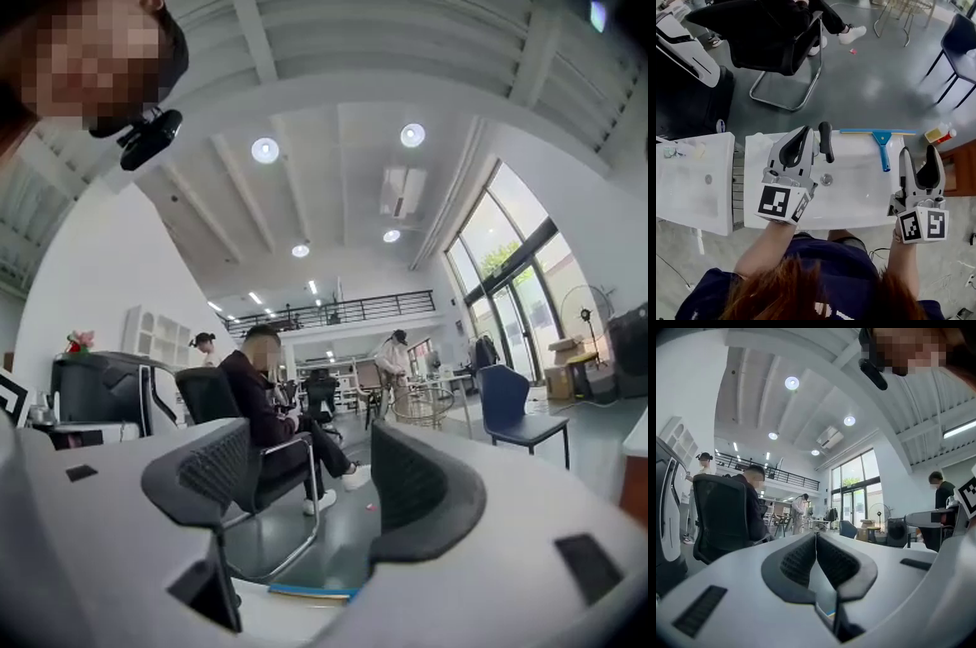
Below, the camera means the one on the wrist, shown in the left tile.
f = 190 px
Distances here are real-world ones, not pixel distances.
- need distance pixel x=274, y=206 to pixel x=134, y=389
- 594.8 centimeters.
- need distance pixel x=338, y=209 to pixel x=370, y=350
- 472.6 centimeters.
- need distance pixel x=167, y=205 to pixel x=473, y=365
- 950.1 centimeters.
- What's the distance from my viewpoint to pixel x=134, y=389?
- 73.8 centimeters.
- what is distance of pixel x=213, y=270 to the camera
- 654.8 centimeters.
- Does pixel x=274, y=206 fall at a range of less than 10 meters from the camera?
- Yes.
